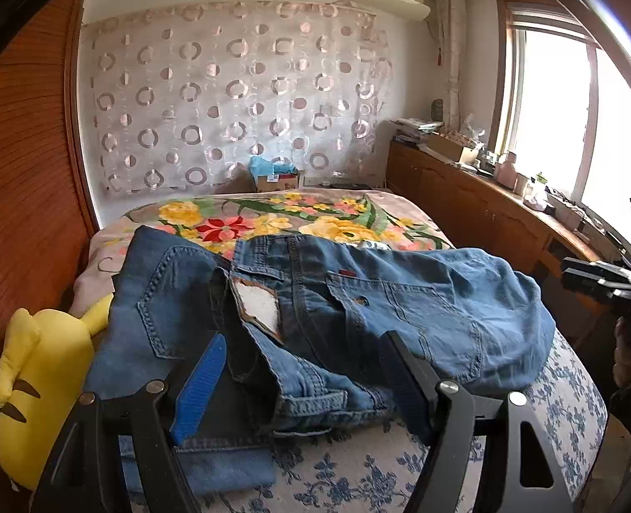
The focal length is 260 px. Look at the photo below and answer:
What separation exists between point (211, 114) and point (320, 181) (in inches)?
37.36

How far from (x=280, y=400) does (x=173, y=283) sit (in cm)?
17.1

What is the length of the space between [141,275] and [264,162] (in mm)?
1639

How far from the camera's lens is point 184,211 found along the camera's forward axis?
3.170ft

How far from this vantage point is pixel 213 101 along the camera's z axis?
1.38m

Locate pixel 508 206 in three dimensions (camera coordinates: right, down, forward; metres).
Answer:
(1.044, -0.285, 1.103)

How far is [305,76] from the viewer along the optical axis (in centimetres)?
147.2

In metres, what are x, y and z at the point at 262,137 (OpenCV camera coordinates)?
(-0.357, -0.832, 1.656)

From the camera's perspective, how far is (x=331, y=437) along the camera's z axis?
0.17 meters

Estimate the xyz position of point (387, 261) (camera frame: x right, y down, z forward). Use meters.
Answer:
(0.085, 0.005, 0.299)

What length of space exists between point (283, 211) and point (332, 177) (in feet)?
3.33

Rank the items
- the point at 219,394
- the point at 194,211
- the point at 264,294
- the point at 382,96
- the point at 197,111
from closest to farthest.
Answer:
the point at 219,394 < the point at 264,294 < the point at 194,211 < the point at 197,111 < the point at 382,96

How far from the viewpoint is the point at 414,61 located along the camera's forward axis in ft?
5.12

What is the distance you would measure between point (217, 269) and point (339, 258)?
0.12 m

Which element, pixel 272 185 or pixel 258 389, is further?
pixel 272 185

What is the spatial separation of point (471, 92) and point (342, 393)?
2.17m

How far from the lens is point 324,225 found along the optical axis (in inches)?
39.46

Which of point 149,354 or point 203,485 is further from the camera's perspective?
point 149,354

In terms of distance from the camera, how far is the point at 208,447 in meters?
0.12

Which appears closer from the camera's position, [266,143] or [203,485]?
[203,485]

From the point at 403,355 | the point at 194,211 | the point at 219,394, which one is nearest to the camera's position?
the point at 403,355

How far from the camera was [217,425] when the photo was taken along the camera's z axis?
0.14 metres

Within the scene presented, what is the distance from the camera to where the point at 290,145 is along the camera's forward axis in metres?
1.75
